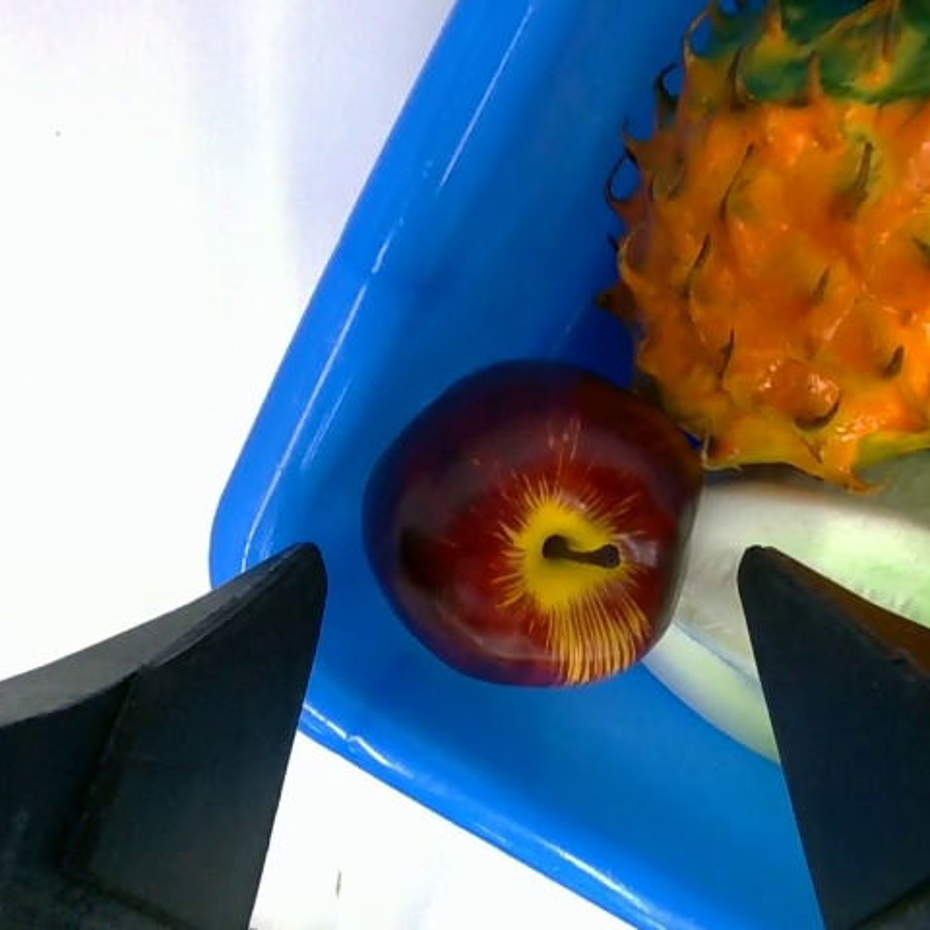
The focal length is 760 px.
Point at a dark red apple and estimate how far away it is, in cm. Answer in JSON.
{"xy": [529, 508], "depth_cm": 14.8}
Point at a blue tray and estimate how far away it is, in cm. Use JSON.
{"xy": [469, 262], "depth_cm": 15.0}
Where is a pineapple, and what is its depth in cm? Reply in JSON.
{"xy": [836, 256], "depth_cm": 14.2}
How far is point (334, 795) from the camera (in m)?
0.332
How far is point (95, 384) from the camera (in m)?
0.294
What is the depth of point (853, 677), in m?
0.100
